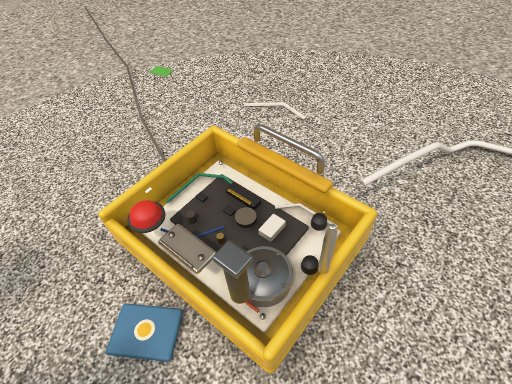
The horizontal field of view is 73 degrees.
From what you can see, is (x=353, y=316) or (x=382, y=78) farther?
(x=382, y=78)

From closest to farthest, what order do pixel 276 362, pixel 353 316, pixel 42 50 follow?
pixel 276 362 < pixel 353 316 < pixel 42 50

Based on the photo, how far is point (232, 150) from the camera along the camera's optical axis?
89.6 centimetres

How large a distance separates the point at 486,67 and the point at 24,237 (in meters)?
1.530

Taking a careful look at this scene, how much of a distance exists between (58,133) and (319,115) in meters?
0.833

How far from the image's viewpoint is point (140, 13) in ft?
5.398

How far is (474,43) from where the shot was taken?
1314 millimetres

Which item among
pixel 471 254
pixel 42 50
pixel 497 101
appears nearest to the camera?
pixel 471 254

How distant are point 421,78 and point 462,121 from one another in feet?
0.791

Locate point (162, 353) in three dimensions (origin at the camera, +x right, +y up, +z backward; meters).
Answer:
(-0.175, -0.302, -0.641)

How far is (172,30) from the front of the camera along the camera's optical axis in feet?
4.966

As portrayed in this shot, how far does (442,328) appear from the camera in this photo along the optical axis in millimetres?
657

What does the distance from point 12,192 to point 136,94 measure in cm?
50.3

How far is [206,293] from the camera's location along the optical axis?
700 millimetres

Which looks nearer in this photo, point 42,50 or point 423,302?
point 423,302

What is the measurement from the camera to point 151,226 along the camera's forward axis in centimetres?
67.5

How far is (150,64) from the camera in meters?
1.338

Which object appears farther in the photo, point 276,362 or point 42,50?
point 42,50

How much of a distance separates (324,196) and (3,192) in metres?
0.866

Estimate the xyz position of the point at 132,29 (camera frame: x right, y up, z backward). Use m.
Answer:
(-0.555, 0.730, -1.540)

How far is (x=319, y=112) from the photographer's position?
1.094 m

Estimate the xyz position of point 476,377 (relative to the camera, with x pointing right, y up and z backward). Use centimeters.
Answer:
(38.7, -32.5, -60.1)

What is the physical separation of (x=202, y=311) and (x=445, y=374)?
449 mm
